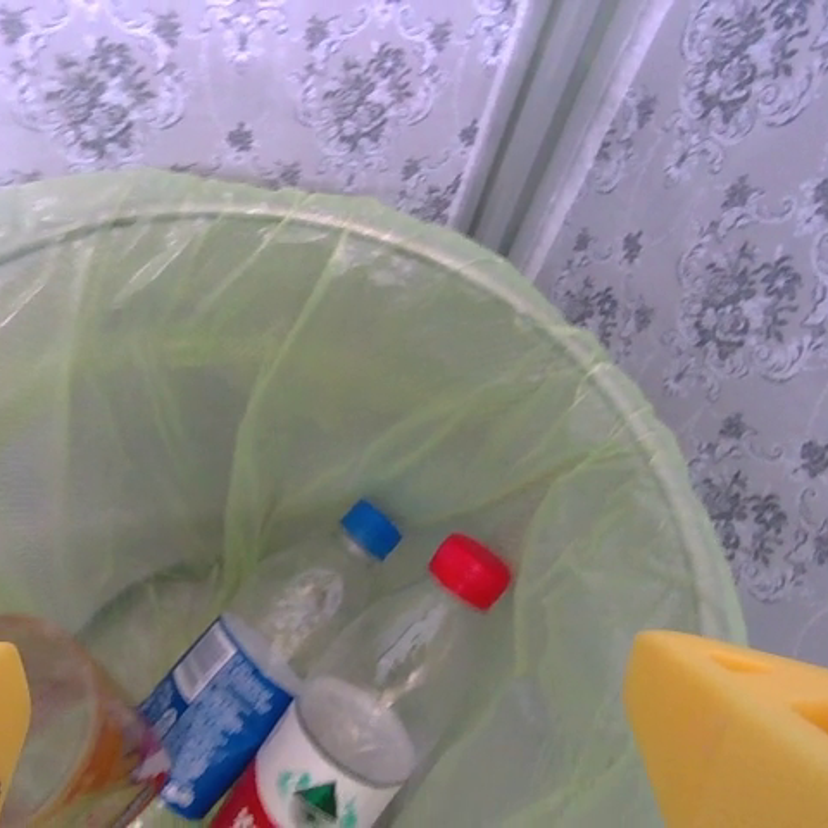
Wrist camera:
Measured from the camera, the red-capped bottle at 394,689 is 29.8 cm away.
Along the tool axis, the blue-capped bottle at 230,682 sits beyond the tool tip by 16.9 cm.
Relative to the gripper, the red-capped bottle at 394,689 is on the right.
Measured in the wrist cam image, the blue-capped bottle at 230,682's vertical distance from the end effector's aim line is 18.3 cm down.
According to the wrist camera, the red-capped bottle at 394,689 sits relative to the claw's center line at 16.5 cm down.
